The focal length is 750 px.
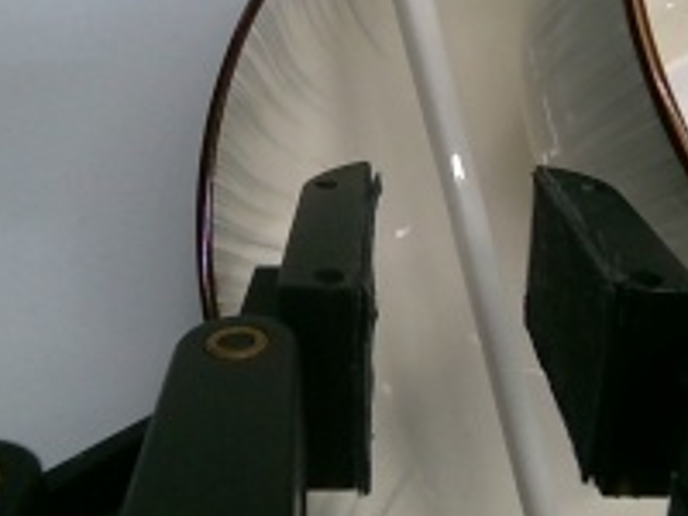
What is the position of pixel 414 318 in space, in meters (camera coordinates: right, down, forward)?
(0.014, 0.012, 0.151)

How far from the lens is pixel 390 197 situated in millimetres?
155

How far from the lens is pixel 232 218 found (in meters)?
0.125

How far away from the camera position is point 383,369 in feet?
0.479

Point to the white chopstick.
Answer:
(459, 173)

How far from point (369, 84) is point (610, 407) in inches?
3.82

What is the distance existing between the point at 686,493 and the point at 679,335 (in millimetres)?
15

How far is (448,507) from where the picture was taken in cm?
14.5

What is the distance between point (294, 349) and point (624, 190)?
0.054m

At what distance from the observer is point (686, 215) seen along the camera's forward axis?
0.319ft

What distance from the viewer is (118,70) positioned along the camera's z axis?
152 mm

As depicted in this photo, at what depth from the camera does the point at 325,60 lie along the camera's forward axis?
0.481ft

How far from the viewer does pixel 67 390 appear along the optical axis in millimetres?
140

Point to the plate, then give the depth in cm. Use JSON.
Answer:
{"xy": [266, 149], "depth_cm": 13.6}

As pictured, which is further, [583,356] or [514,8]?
[514,8]

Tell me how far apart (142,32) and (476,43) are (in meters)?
0.073

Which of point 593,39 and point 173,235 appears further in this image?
point 173,235

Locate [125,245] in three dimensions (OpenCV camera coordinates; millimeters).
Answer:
(-42, -2, 147)

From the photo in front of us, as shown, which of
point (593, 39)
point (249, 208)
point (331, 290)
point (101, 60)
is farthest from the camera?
point (101, 60)
